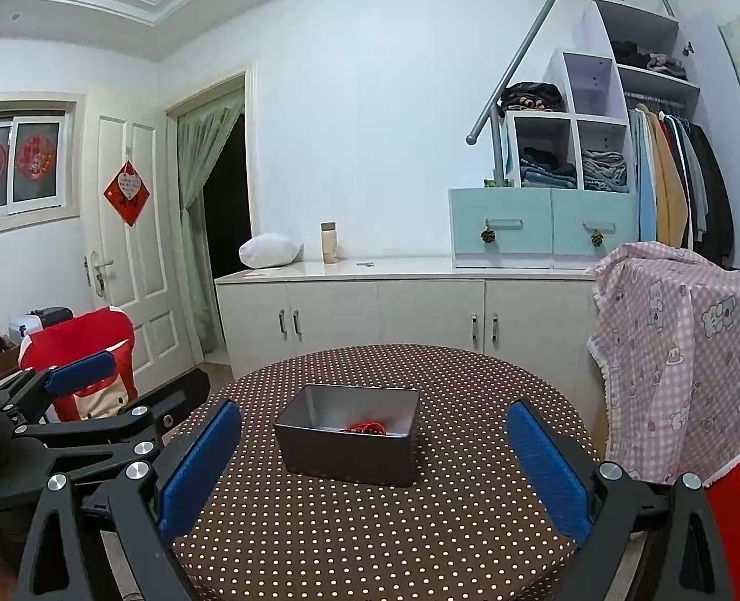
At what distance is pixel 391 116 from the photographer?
1.441 metres

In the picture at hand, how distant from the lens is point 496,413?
405 millimetres

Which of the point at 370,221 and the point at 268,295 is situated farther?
the point at 370,221

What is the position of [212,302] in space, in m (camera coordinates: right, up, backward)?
(-1.297, -0.007, -2.535)

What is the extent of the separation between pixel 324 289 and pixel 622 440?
116.1cm

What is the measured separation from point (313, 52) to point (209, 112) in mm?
936

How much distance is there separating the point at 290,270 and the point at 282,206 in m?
0.501

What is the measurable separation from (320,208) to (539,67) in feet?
4.367

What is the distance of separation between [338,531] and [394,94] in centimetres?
168.2

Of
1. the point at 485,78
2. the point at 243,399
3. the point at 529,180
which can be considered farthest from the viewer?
the point at 485,78

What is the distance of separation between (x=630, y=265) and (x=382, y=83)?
1359mm

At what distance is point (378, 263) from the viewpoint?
4.713 feet

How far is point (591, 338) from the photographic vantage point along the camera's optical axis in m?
0.962

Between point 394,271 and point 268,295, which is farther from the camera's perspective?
point 268,295

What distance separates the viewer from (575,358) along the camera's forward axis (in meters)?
1.009

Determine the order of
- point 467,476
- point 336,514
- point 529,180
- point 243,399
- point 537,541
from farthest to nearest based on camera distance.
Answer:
1. point 529,180
2. point 243,399
3. point 467,476
4. point 336,514
5. point 537,541

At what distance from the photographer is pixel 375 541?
0.765 ft

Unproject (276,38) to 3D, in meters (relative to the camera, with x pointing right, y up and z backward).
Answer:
(-0.565, 1.579, -1.494)

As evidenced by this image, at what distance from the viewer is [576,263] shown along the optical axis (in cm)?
102.7

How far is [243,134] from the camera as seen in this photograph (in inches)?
78.30

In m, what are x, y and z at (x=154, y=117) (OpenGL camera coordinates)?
(-1.511, 1.294, -1.720)

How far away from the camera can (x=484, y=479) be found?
11.50 inches

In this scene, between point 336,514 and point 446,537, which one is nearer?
point 446,537
